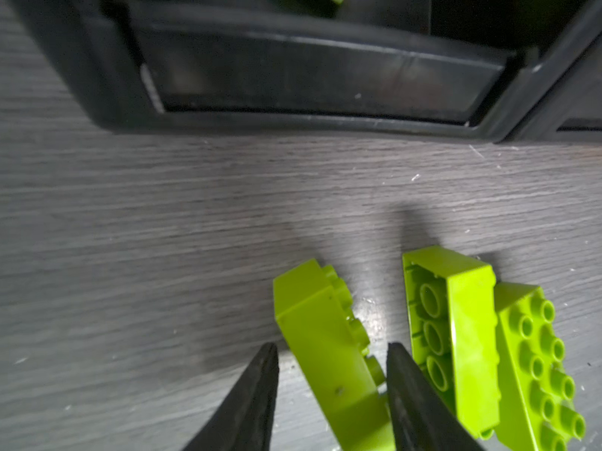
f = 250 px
Input: Give me the range from the camera to point (222, 320). A rough figure will do. Don't use digits.
Output: four inches
Input: How much farther from the viewer is point (387, 312) than point (479, 111)? A rough figure will do. Don't use digits.
Output: two inches
Input: Compute the depth of point (40, 105) in camera coordinates. A rough figure will do. Don't use digits.
Output: four inches
